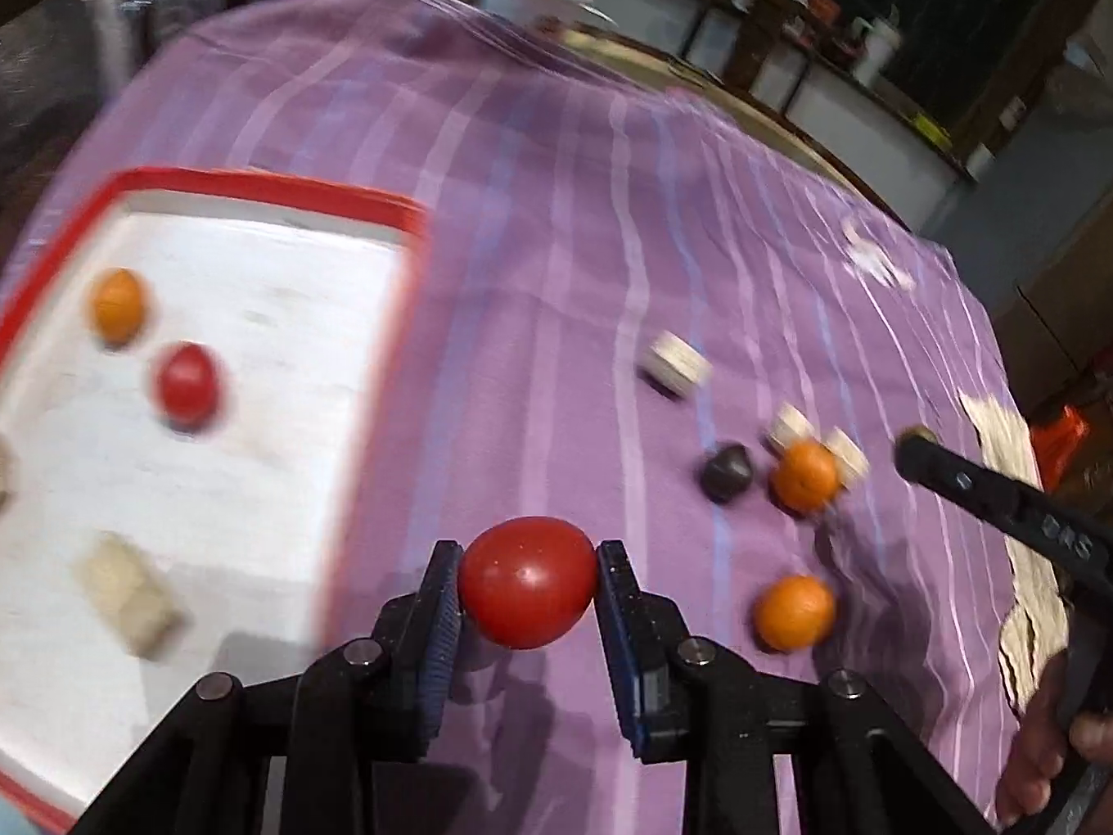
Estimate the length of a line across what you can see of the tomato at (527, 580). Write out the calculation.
Actual size: about 3.1 cm
Edge pixels: (527, 516), (527, 650)
Size in the image = 650 - 516 = 134 px
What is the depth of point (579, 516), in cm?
20.1
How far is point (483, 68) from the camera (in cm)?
38.3
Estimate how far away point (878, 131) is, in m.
1.157
